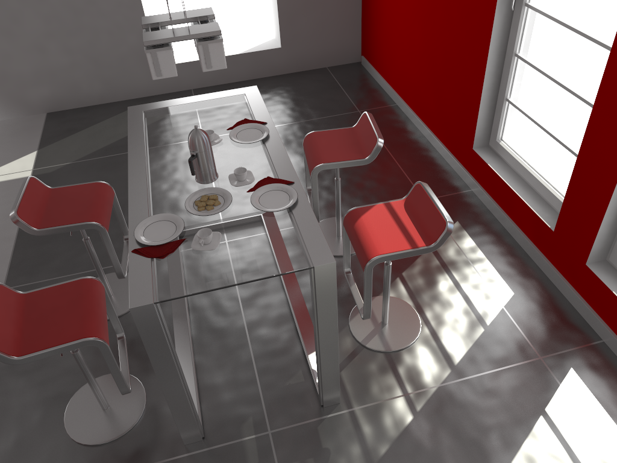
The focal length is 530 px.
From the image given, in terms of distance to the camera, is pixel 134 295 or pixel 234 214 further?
pixel 234 214

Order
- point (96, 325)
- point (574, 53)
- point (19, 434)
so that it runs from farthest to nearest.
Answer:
point (574, 53)
point (19, 434)
point (96, 325)

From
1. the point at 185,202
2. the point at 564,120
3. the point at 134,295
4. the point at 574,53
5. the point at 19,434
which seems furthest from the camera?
the point at 564,120

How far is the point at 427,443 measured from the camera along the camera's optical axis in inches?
101

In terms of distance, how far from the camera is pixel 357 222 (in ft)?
8.86

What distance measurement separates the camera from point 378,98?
5.31 metres

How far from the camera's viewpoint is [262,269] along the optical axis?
6.86ft

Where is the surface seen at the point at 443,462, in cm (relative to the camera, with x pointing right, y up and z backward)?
(63, -107, -248)

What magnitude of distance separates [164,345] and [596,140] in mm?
2305

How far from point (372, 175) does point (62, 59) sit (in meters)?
3.28

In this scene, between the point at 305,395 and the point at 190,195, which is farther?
the point at 305,395

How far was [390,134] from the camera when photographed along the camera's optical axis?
4.77 metres

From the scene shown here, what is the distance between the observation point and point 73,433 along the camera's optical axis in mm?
2687

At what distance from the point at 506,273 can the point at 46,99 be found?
15.3 feet

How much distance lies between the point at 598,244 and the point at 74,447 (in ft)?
9.59

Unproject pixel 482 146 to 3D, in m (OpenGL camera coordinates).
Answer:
(1.30, 0.63, -3.97)

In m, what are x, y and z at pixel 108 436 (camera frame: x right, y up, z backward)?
(-1.00, -1.02, -2.66)

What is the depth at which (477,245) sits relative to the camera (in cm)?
360

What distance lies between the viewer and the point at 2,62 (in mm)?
5079

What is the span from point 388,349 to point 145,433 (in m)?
1.34

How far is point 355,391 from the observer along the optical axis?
110 inches

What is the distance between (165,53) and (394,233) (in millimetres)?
1315
